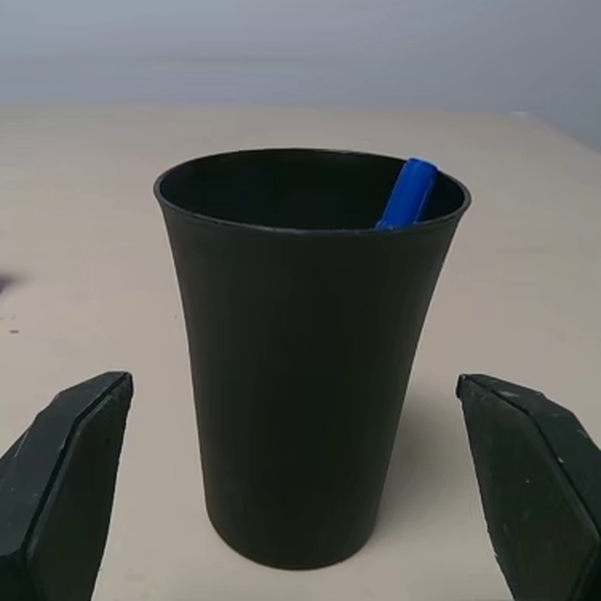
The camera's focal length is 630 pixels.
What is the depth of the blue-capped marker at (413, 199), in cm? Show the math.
Physical size: about 1.1 cm
Edge pixels: (391, 190), (426, 205)
Apparent size = sqrt((426 - 391)^2 + (205 - 190)^2) = 38 px
Depth = focal length * physical size / apparent size = 630 * 1.1 / 38 = 18.2 cm
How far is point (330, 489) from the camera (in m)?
0.185
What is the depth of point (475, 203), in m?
0.552
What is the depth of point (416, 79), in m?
1.224
